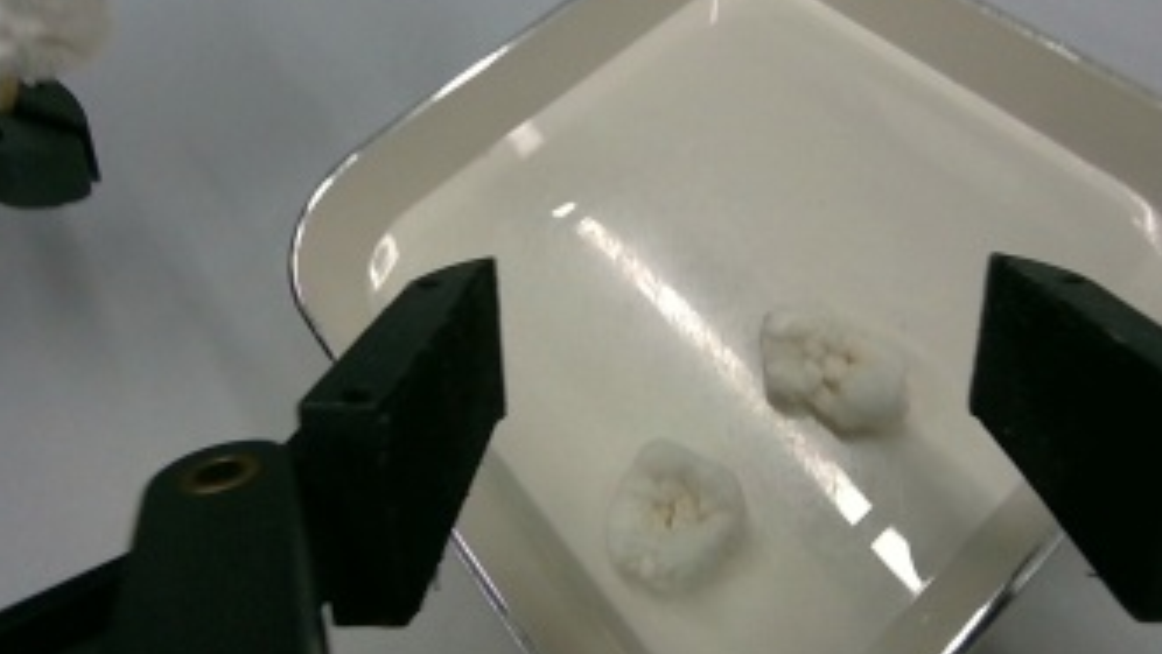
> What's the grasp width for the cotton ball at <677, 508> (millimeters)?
21 millimeters
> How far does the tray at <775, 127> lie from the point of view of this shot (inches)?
7.0 inches
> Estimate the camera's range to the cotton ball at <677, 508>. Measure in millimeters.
125 millimeters
